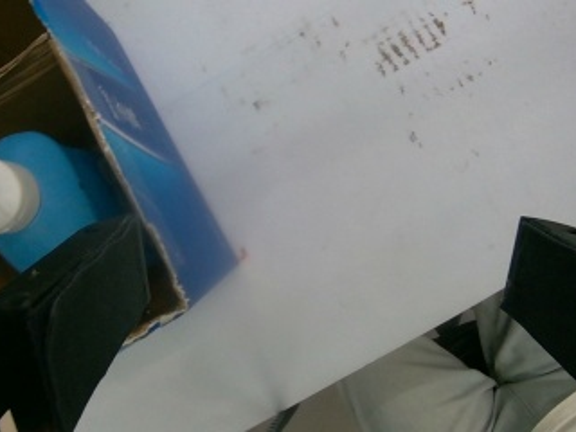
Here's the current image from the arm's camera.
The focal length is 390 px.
farther from viewpoint point <488, 245> vs the box at <166, 193>: point <488, 245>
nearer the camera, the blue bottle at <47, 197> or point <449, 290>: blue bottle at <47, 197>
range the blue bottle at <47, 197> to the box at <166, 193> (cm): 7.2
larger camera distance point <63, 157> or point <350, 137>: point <350, 137>
direct distance point <449, 290>–point <63, 157> (cm): 32.2
point <499, 243> distance from viewpoint (cm): 35.7
point <386, 231> range from camera (cm): 35.6
point <150, 179> distance from viewpoint (cm): 22.7
